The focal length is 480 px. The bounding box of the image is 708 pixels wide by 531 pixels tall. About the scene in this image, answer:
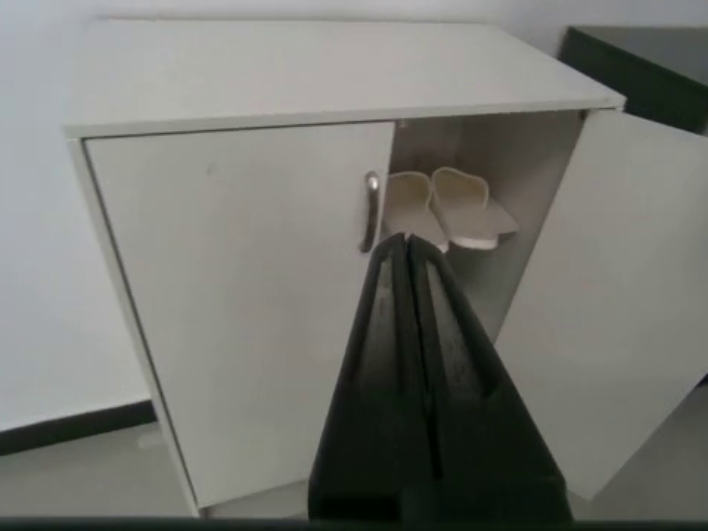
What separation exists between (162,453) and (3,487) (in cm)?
29.3

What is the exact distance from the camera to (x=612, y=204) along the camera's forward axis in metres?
0.57

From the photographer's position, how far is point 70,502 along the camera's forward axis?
934 millimetres

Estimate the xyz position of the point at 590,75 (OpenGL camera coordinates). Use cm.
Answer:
(37.2, 29.8, -74.0)

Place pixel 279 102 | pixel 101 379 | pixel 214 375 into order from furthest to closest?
pixel 101 379 → pixel 214 375 → pixel 279 102

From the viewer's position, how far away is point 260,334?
0.56m

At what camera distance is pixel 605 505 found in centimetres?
104.1

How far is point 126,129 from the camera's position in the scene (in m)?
0.36

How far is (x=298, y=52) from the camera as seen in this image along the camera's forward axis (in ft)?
1.73

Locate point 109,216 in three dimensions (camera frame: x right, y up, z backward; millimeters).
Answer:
(-201, 41, -398)

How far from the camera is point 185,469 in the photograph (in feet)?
2.25

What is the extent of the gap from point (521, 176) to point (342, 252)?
319 mm

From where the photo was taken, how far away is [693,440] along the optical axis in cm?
117.3

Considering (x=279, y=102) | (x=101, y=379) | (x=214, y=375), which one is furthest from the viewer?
(x=101, y=379)

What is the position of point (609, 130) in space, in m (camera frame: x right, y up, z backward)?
(0.288, 0.152, -0.529)

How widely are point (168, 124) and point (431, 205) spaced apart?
0.42m

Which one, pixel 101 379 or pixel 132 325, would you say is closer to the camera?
pixel 132 325

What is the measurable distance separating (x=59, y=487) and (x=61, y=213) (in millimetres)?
589

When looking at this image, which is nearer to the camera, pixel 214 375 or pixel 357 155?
pixel 357 155

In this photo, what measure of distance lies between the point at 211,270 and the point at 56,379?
64.4cm

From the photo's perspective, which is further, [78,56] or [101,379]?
[101,379]

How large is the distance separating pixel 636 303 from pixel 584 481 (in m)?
0.40

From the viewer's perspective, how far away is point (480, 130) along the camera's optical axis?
0.78 metres
